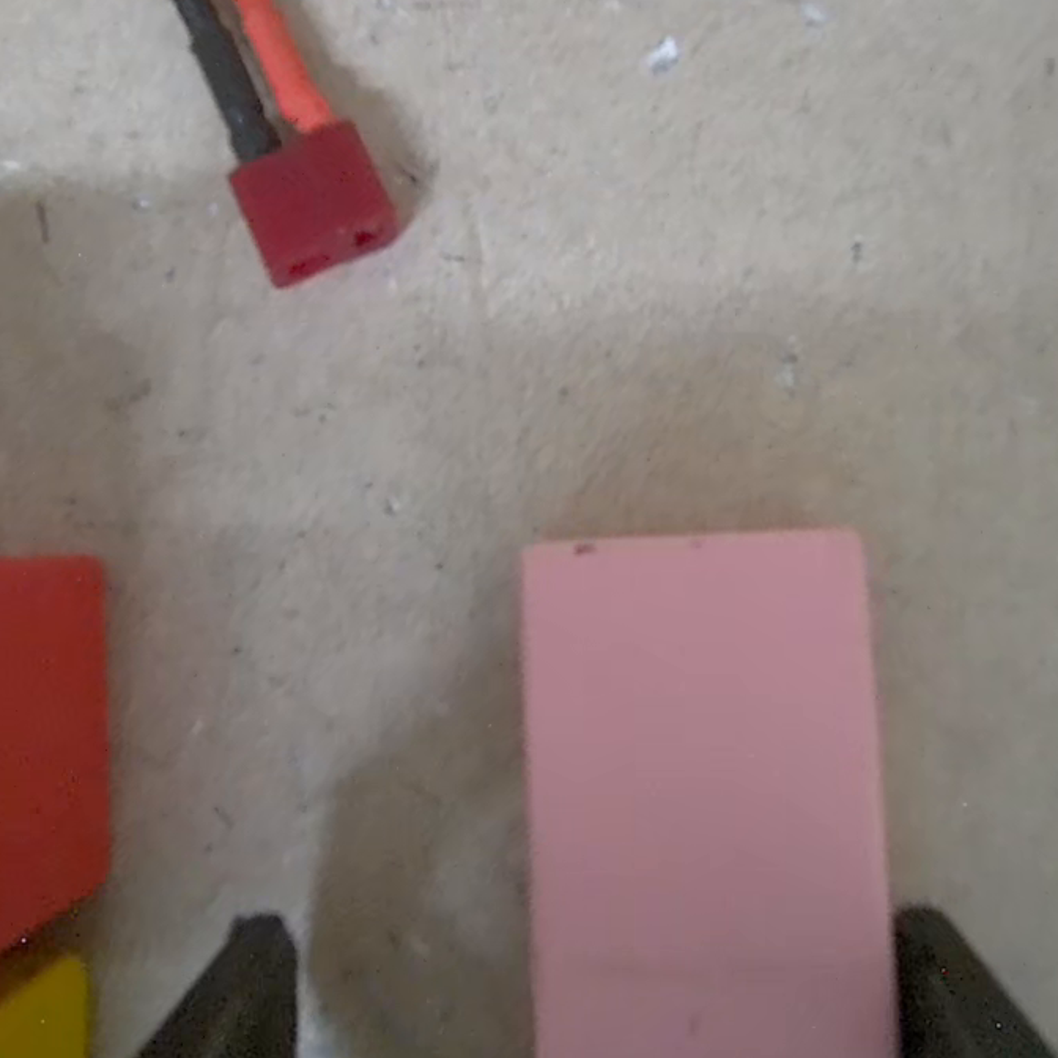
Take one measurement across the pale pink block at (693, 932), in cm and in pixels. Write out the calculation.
Actual size ≈ 2.8 cm
Endpoints: (531, 938), (893, 925)
Size in pixels = √((893 − 531)² + (938 − 925)²) = 362 px
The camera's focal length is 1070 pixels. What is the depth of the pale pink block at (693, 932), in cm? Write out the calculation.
Distance = focal length × actual size ÷ size in pixels = 1070 × 2.8 ÷ 362 = 8.3 cm
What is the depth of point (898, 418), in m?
0.104
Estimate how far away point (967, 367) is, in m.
0.104
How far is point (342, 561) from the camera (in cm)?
10.6
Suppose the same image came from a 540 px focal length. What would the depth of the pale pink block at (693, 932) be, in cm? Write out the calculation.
Distance = focal length × actual size ÷ size in pixels = 540 × 2.8 ÷ 362 = 4.2 cm
